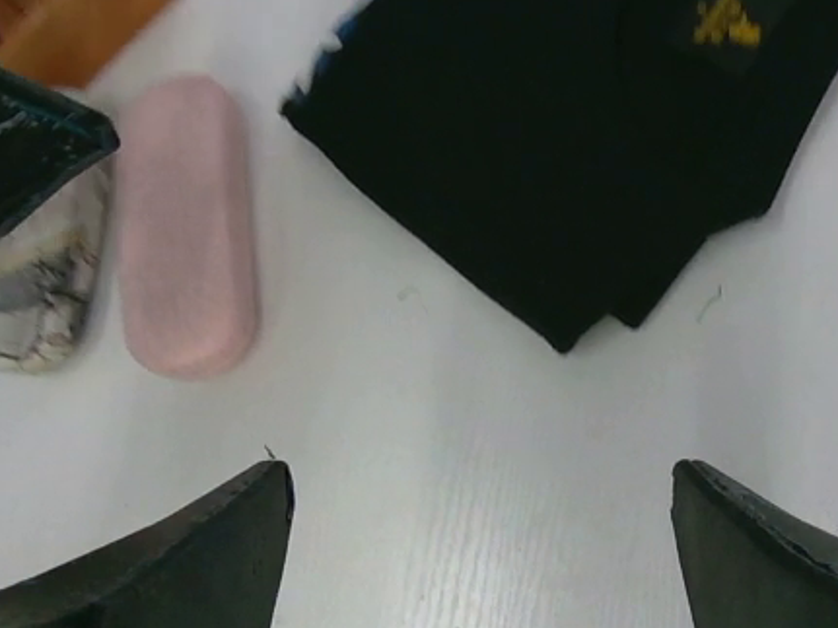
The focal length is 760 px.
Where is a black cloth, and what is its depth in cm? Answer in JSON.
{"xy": [564, 100], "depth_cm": 32.5}
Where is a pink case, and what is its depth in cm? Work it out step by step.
Location: (181, 183)
Endpoints: (118, 231), (250, 224)
Apparent size = sqrt((250 - 118)**2 + (231 - 224)**2) = 132 px
Actual size ~ 6.3 cm
Distance from the camera = focal length * actual size / apparent size = 760 * 6.3 / 132 = 36.3 cm
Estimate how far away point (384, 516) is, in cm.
33.3
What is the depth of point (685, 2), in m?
0.319
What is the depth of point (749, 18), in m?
0.313
